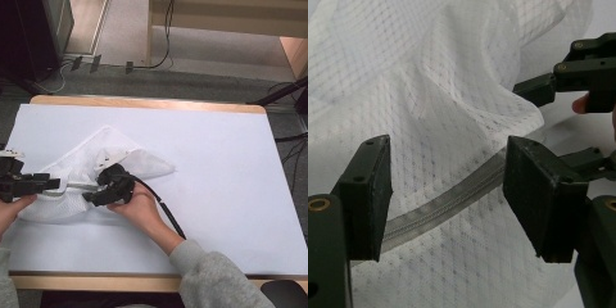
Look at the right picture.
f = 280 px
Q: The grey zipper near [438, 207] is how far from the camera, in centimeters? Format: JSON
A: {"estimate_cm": 12.8}
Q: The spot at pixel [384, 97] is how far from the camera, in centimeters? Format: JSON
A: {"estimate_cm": 17.5}
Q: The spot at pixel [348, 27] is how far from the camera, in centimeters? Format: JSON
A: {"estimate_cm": 18.8}
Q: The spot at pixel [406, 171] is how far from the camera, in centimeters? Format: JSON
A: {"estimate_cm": 14.9}
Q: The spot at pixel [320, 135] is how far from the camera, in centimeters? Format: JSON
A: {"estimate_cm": 14.4}
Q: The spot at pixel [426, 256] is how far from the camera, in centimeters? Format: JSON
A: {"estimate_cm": 12.4}
